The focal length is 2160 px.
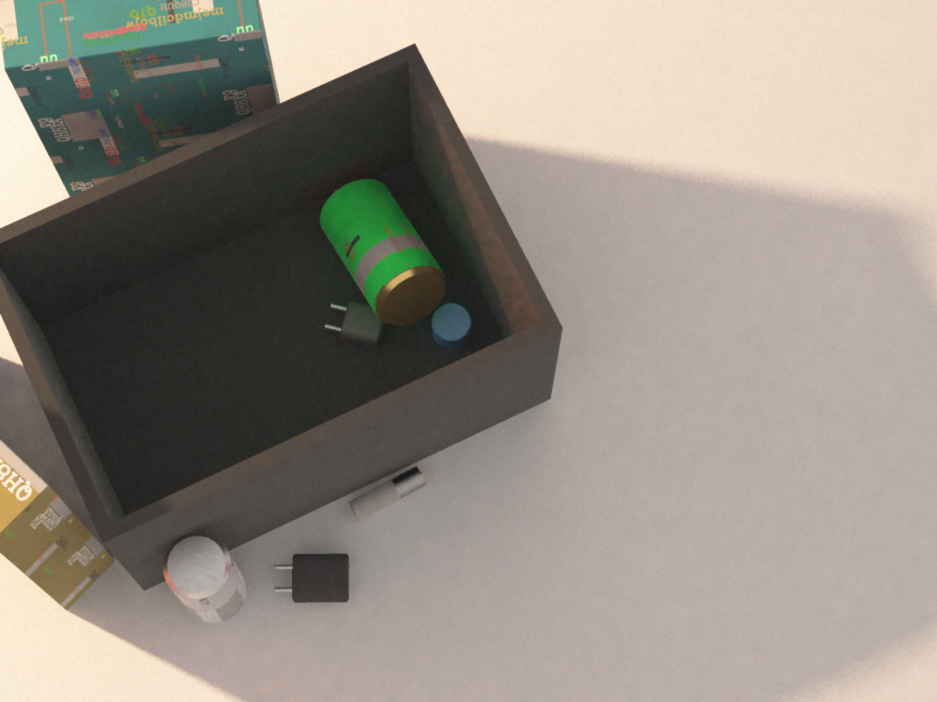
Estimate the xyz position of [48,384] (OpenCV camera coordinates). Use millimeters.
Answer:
(-317, 26, 1624)

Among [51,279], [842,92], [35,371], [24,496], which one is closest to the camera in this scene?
[24,496]

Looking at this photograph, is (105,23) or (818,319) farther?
(818,319)

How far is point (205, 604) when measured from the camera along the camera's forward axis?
1.70 metres

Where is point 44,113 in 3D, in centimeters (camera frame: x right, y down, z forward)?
(-33.6, -18.9, 171.2)

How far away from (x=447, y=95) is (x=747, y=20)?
0.919ft

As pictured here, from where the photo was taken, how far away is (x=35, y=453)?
1.83 meters

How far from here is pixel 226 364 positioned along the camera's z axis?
1854 millimetres

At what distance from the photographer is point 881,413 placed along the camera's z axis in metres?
1.85

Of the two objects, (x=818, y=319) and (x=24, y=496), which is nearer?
(x=24, y=496)

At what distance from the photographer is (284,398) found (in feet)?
6.06

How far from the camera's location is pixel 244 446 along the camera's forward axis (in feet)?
6.02

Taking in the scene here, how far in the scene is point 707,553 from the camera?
1.81 metres

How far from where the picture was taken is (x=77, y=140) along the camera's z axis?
177.5 centimetres

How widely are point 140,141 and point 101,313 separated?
16.3 cm

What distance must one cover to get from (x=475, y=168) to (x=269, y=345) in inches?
11.45

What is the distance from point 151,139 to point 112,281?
5.12 inches

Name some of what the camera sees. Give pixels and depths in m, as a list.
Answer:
- cylinder [451, 325]: 1.837 m
- charger [318, 578]: 1.785 m
